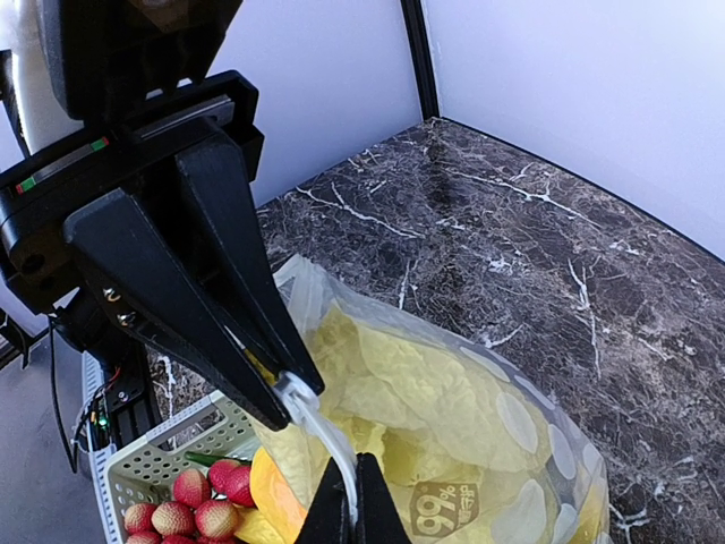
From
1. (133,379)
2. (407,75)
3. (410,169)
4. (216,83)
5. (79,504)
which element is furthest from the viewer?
(407,75)

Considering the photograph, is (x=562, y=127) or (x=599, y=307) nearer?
(x=599, y=307)

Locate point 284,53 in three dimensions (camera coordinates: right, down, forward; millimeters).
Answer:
(-120, -391, 610)

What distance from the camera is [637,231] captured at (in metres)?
0.442

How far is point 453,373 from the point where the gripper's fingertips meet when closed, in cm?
5.2

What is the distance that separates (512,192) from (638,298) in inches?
10.10

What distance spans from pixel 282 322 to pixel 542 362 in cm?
34.8

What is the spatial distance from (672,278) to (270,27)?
726 mm

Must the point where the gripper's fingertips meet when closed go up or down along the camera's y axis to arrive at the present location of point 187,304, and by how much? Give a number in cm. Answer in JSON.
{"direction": "up", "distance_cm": 4.4}

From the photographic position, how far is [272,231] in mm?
631

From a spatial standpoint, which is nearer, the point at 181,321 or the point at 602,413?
the point at 181,321

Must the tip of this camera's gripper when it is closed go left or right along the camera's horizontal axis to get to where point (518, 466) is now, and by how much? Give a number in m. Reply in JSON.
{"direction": "right", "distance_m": 0.056}

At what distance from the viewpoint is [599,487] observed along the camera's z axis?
0.136 metres

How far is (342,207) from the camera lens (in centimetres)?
62.8

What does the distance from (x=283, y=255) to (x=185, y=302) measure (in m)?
0.496

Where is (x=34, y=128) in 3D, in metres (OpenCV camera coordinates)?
(-0.085, -0.039, 0.075)

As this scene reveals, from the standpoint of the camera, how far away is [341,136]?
0.757 meters

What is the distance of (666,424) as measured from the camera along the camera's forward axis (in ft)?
0.898

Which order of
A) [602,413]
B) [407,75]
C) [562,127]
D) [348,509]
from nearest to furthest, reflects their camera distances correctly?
1. [348,509]
2. [602,413]
3. [562,127]
4. [407,75]

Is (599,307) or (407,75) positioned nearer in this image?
(599,307)

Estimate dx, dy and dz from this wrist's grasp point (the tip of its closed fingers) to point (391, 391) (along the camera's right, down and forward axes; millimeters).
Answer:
(12, -14, 27)

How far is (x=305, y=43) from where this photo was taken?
0.619 metres

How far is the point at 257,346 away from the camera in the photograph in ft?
0.371

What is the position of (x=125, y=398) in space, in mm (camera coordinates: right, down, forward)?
(-304, 167, 441)

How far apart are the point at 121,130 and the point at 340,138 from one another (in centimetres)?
70.6

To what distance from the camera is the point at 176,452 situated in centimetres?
33.2

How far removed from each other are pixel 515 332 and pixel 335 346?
323 millimetres
